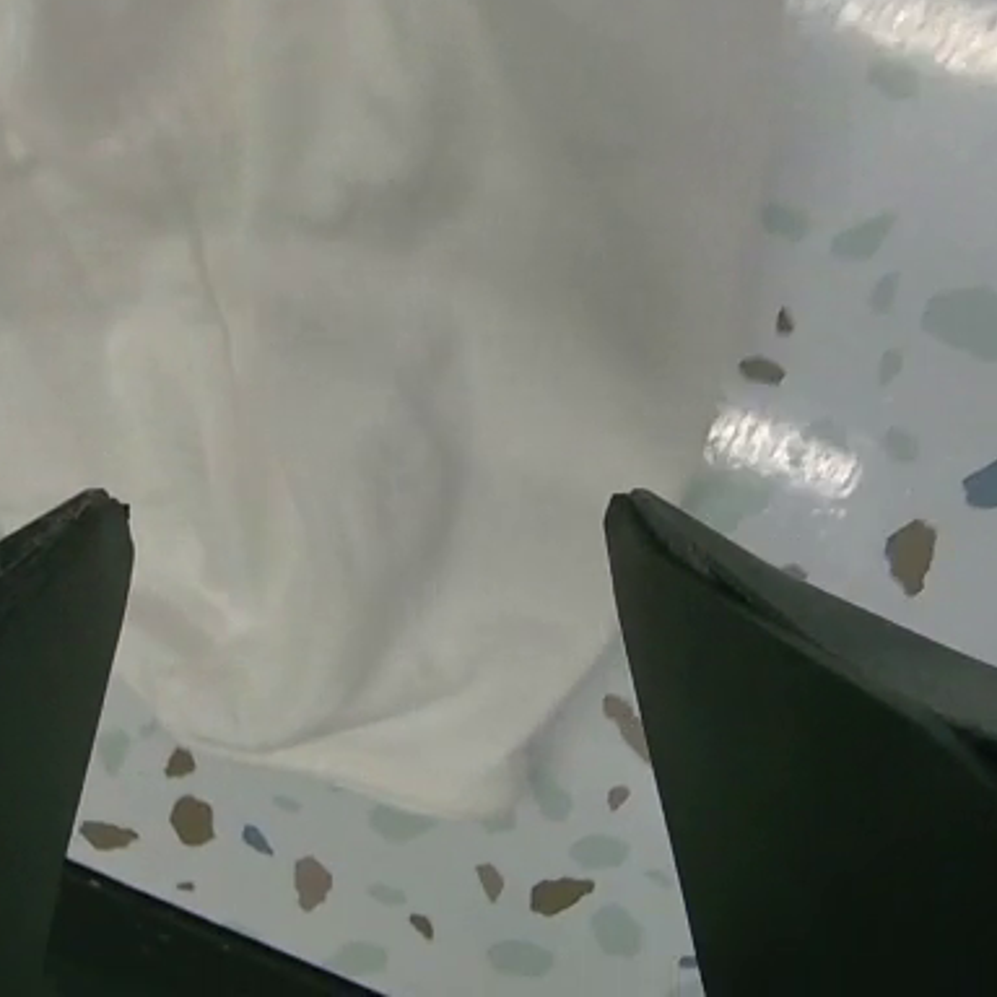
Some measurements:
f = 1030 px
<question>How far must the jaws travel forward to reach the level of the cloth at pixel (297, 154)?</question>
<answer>11.5 centimetres</answer>
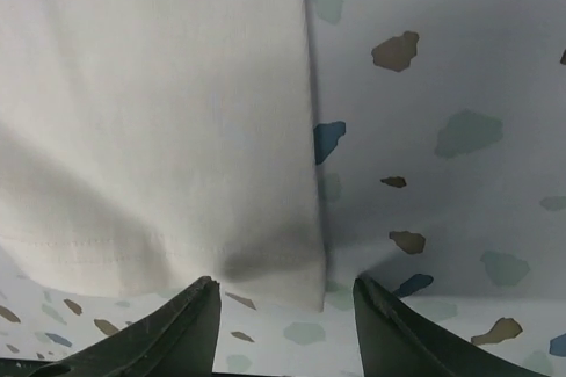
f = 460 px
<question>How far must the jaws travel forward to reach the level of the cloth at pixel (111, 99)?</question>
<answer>2.3 centimetres</answer>
